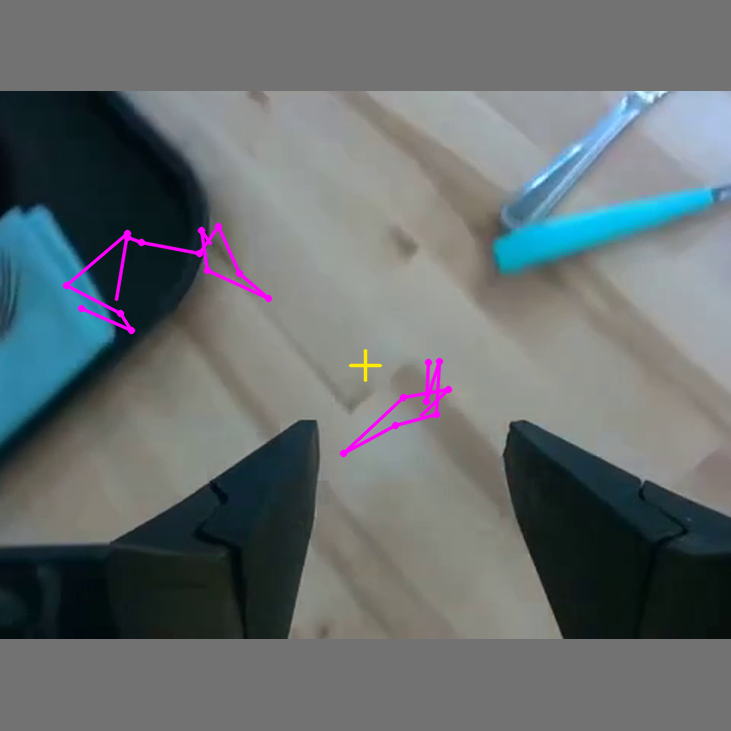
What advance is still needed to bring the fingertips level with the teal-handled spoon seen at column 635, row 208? About 6.5 inches.
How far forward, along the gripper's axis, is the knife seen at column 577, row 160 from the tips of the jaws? About 7.7 inches, forward only.
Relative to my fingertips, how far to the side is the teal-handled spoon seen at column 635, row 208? My estimate is 4.7 inches to the right.
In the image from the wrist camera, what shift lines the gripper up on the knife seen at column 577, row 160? 3.9 inches to the right and 2.6 inches up to line up with the knife seen at column 577, row 160.
